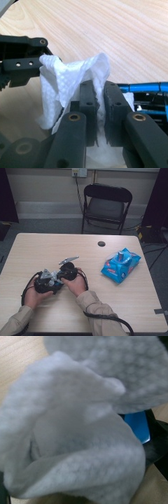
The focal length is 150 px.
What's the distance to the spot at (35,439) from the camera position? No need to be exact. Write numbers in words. Six centimetres.
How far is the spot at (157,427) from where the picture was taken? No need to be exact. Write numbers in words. Eight centimetres.
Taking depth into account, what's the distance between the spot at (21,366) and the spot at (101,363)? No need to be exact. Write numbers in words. Twelve centimetres.
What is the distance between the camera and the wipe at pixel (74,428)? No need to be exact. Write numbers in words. Six centimetres.
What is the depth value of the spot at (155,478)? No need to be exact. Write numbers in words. Ten centimetres.
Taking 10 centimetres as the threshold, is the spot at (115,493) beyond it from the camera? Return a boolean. False
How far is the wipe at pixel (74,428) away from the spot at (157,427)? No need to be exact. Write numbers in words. Five centimetres.
